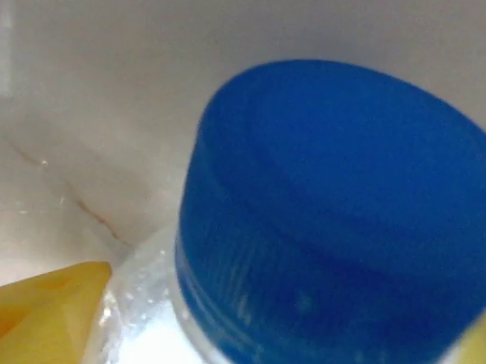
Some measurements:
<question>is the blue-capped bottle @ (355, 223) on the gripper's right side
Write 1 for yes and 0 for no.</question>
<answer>1</answer>
